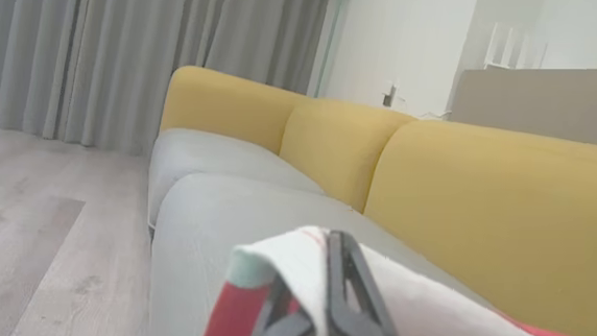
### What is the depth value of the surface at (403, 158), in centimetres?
Maybe 149.7 cm.

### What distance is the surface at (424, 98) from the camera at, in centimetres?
Depth: 210.4 cm.

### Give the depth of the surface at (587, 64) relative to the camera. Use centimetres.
Looks like 168.1 cm.

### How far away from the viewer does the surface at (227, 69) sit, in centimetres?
366.6 cm or so.

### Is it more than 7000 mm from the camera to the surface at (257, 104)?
no

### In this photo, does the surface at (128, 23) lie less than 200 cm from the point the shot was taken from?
no

